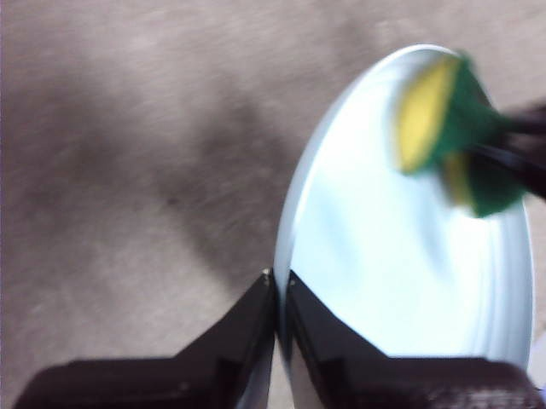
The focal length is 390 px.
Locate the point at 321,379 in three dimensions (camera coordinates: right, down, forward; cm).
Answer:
(0.8, 3.2, 7.2)

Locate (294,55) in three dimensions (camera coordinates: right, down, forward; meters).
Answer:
(0.012, -0.116, 0.301)

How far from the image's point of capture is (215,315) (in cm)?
23.8

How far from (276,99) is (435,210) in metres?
0.142

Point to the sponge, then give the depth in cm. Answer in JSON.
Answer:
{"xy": [448, 119], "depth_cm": 18.4}

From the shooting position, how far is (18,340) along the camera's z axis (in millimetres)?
201

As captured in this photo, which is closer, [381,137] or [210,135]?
[381,137]

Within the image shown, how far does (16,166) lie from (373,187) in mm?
191

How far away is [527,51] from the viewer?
0.416m

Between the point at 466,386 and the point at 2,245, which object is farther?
the point at 2,245

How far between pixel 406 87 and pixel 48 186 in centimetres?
19.5

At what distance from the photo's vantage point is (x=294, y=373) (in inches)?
3.96

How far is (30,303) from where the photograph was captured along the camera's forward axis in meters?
0.205

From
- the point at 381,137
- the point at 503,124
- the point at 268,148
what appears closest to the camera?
the point at 381,137

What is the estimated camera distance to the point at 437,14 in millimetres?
372

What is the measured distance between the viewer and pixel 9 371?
19.7 centimetres

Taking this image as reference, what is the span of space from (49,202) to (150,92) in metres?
0.089

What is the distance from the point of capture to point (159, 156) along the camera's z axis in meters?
0.240
